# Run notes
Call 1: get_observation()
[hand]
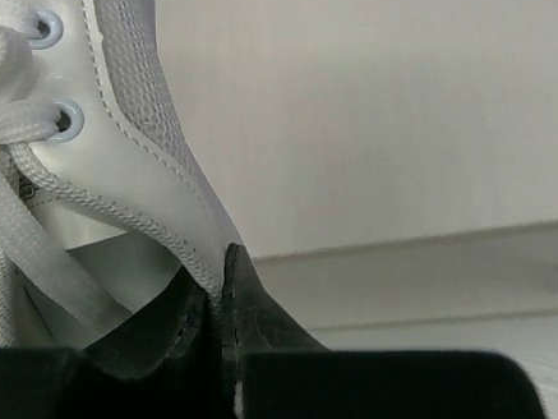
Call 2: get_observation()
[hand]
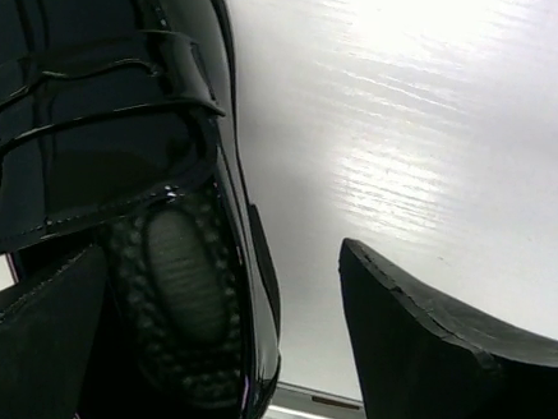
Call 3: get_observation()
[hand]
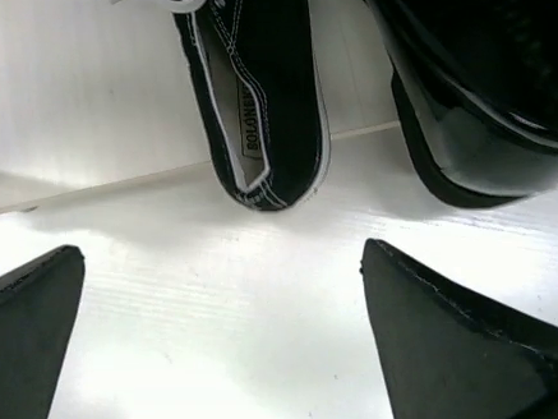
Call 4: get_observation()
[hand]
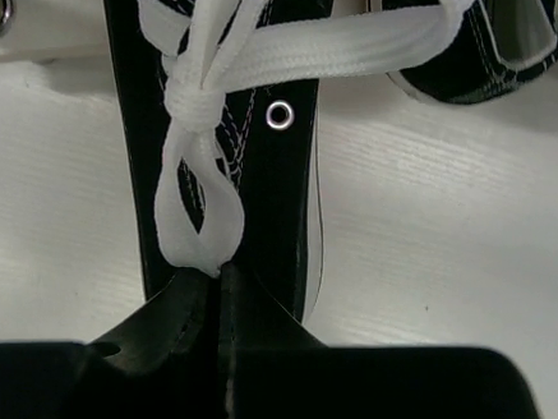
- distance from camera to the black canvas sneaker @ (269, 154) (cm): 14.3
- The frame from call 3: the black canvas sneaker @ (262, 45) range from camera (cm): 24.5
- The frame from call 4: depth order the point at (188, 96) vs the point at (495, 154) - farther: point at (495, 154)
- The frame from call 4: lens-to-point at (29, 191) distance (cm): 26.9
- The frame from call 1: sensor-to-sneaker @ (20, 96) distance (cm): 9.7
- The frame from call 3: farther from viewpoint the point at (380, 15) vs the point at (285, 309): point at (285, 309)
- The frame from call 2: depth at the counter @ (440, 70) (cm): 22.6
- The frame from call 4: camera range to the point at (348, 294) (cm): 28.8
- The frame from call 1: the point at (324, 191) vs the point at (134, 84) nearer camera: point at (134, 84)
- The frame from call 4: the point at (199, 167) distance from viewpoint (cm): 11.5
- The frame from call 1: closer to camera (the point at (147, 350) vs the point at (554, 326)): point at (147, 350)
